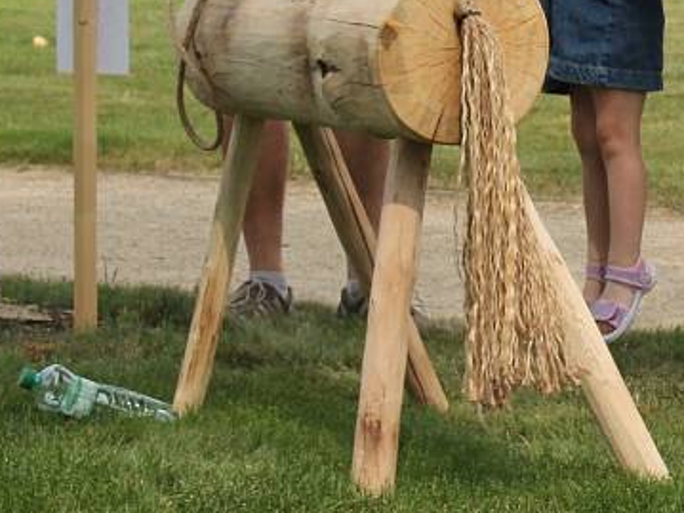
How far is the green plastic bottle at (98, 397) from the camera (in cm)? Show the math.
Edge pixels: (22, 372), (171, 421)
Real size ≈ 29.7 cm
Apparent size = √((171 − 22)² + (421 − 372)²) = 157 px
Focal length ≈ 2580 px
Distance from the camera = focal length × real size / apparent size = 2580 × 29.7 / 157 = 488.1 cm
